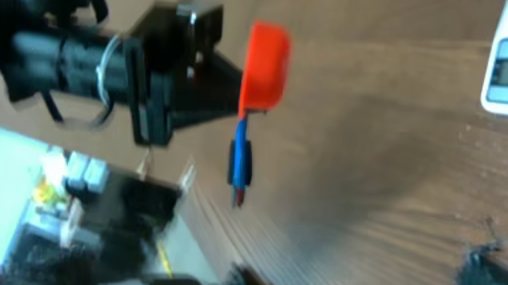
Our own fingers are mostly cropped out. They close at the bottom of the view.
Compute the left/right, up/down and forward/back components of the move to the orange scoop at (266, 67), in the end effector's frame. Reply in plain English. In the end effector's own frame, reaching the orange scoop at (266, 67) takes a move of 1.0 centimeters left, 2.4 centimeters down and 21.4 centimeters forward.
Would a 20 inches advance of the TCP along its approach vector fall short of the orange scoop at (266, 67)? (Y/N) N
